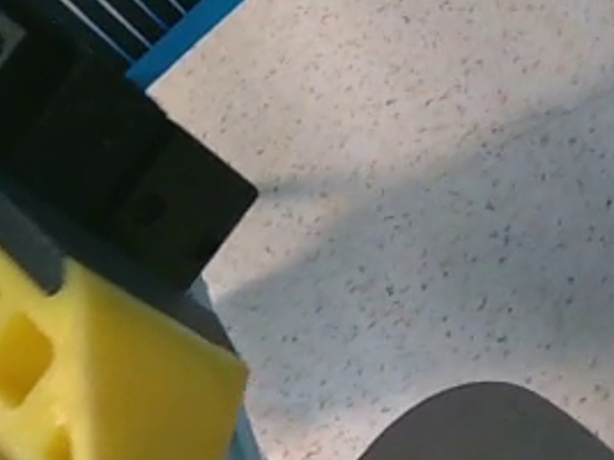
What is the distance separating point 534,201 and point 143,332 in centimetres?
28.1

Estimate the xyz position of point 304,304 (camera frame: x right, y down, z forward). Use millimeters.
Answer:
(-1, 36, 429)

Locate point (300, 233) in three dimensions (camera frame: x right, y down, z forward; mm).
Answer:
(-3, 3, 462)

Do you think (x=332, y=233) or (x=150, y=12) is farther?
(x=150, y=12)

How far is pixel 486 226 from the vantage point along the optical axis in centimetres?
38.6

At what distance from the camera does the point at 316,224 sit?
459 mm

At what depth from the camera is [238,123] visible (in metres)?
0.562

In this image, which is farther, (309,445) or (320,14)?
(320,14)

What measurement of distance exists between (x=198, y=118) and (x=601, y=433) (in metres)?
0.369

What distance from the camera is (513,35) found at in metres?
0.446

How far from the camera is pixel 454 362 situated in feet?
1.161

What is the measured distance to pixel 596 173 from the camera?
36.4cm

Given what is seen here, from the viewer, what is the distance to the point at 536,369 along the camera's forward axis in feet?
1.074

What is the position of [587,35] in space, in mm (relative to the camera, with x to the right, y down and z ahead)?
(127, -87, 413)

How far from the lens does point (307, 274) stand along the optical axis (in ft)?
1.449

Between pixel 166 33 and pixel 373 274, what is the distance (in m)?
0.372

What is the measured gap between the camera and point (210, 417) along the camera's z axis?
0.124 metres

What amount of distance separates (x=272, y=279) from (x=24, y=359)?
335 millimetres

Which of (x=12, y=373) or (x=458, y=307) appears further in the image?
(x=458, y=307)

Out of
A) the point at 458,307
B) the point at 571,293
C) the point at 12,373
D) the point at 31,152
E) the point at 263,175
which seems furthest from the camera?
the point at 263,175

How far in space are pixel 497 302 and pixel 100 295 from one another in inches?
10.22

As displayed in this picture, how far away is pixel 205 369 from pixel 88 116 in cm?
6.6

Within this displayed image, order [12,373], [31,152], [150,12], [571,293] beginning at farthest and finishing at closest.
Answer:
[150,12]
[571,293]
[31,152]
[12,373]
